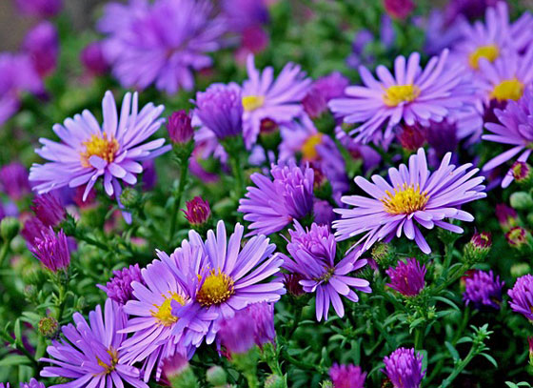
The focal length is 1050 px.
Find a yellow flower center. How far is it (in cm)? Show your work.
Location: (404, 200)
Endpoints: (383, 203), (427, 195)
Apparent size = √((427 − 383)² + (203 − 195)²) = 45 px
Actual size ≈ 1.0 cm
Depth = focal length × actual size / apparent size = 1050 × 1.0 / 45 = 23.3 cm
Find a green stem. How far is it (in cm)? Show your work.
Location: (178, 198)
Endpoints: (169, 244), (187, 157)
Apparent size = √((187 − 169)² + (244 − 157)²) = 89 px
Actual size ≈ 2.3 cm
Depth = focal length × actual size / apparent size = 1050 × 2.3 / 89 = 27.1 cm
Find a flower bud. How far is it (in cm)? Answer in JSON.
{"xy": [180, 128], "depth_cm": 26.4}
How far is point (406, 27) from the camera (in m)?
0.339
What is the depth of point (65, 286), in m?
0.252
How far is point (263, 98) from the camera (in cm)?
30.8
